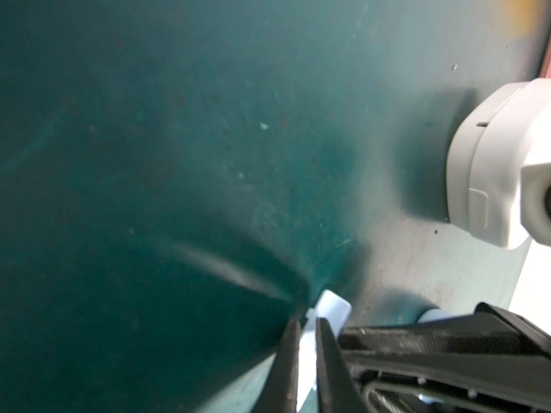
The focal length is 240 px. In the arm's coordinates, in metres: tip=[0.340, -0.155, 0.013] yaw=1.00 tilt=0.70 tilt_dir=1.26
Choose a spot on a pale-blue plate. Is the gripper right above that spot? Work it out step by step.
Pale-blue plate: pixel (332, 308)
Where the gripper would land: (308, 336)
Offset right in the image ≈ 0.011 m
Offset up in the image ≈ 0.009 m
Image right, in the arm's axes = (cos(yaw), sin(yaw)) = (cos(1.00), sin(1.00)) = (0.540, 0.841)
Image up, in the arm's axes = (-sin(yaw), cos(yaw)) = (-0.841, 0.540)
Move = offset right × image right + offset up × image up = 0.011 × (0.540, 0.841) + 0.009 × (-0.841, 0.540) = (-0.002, 0.014) m
New position = tip + move = (0.340, -0.155) + (-0.002, 0.014) = (0.338, -0.141) m
Length of the move = √((-0.002)² + 0.014²) = 0.014 m
Lined up (within 0.02 m)? 0.014 < 0.02, so yes
